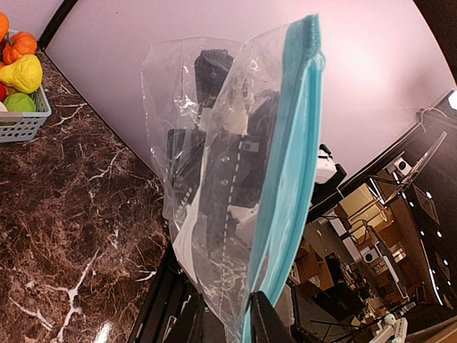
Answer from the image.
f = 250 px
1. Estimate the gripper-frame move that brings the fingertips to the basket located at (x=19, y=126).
Left: 35.3 centimetres, up: 3.1 centimetres and forward: 25.6 centimetres.
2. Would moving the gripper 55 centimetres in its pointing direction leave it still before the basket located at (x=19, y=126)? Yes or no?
No.
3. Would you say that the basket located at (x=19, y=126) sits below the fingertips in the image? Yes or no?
No.
